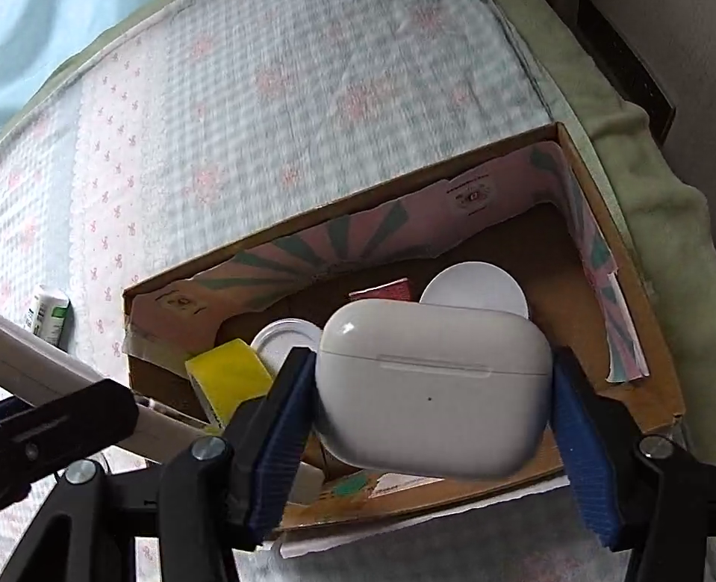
Is the white earbud case at pixel (431, 389) at less than 220 millimetres from the camera? (Y/N) Y
Give a pixel on a cardboard box, and its distance along the optical axis in millimetres. (633, 322), 194 millimetres
